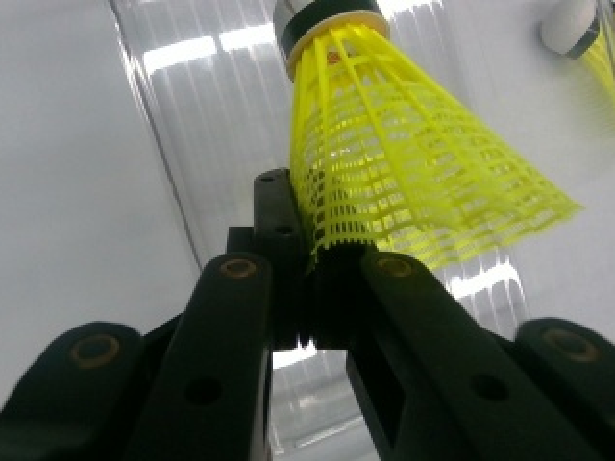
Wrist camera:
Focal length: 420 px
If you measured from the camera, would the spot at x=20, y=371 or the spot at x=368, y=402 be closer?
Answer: The spot at x=368, y=402.
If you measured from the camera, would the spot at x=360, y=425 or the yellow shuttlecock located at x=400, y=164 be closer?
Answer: The yellow shuttlecock located at x=400, y=164.
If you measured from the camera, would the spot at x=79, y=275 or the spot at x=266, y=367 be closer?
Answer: The spot at x=266, y=367.
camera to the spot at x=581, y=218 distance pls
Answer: 236 mm.
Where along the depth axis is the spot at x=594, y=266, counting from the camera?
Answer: 240 mm.
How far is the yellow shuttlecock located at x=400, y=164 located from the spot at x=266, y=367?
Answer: 55 mm.
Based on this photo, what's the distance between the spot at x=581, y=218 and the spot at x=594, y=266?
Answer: 28 mm.
